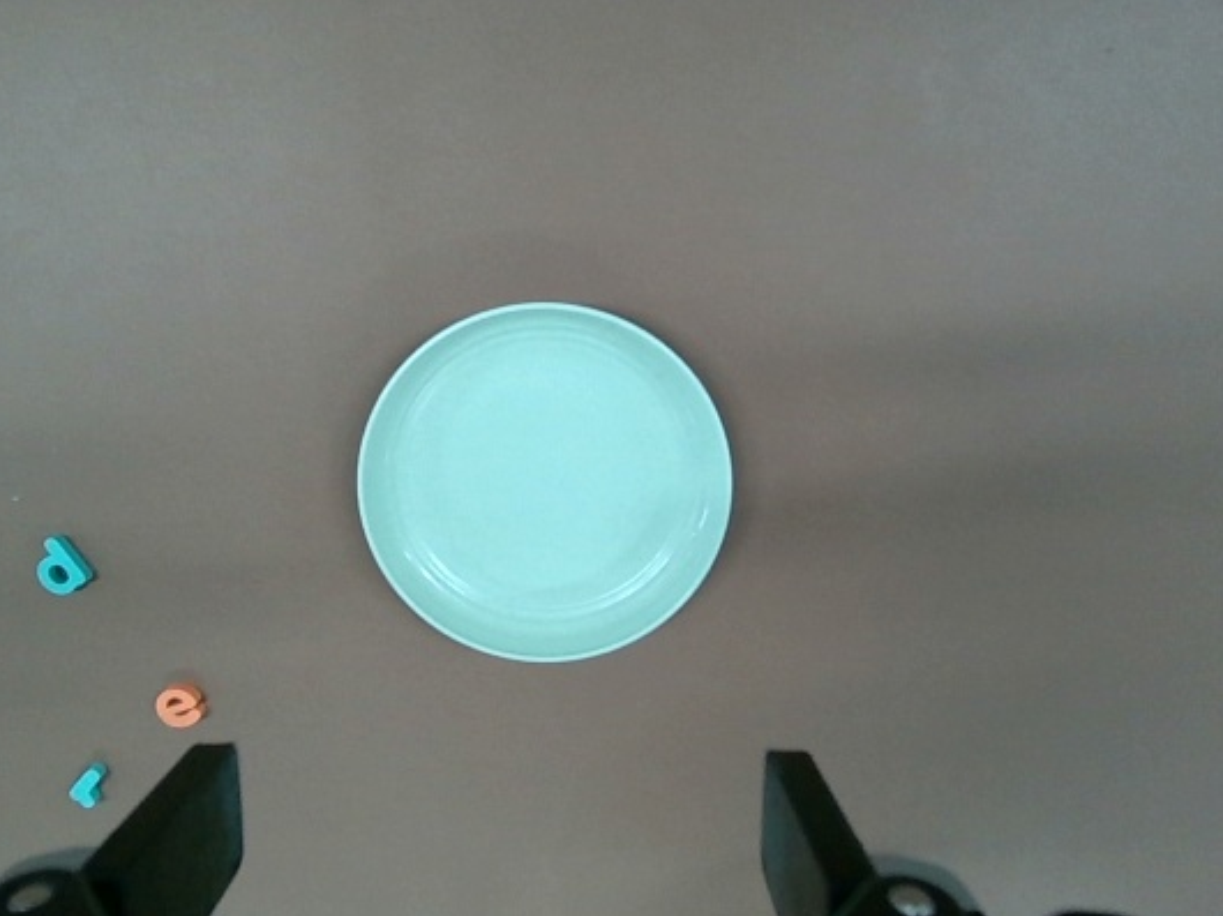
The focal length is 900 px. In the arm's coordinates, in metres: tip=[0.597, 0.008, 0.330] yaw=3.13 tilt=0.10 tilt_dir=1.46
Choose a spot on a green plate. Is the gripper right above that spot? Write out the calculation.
Green plate: pixel (545, 462)
Where the gripper would land: (549, 423)
Error right in the image ≈ -0.003 m
Error up in the image ≈ -0.022 m
Image right, in the arm's axes = (cos(yaw), sin(yaw)) = (cos(3.13), sin(3.13)) = (-1.000, 0.012)
Image up, in the arm's axes = (-sin(yaw), cos(yaw)) = (-0.012, -1.000)
Move = error right · image right + error up · image up = -0.003 · (-1.000, 0.012) + (-0.022) · (-0.012, -1.000) = (0.003, 0.022) m
New position = tip + move = (0.597, 0.008) + (0.003, 0.022) = (0.600, 0.030) m
Length of the move = √(0.003² + 0.022²) = 0.022 m
Lined up (within 0.02 m)? 0.022 ≥ 0.02, so no
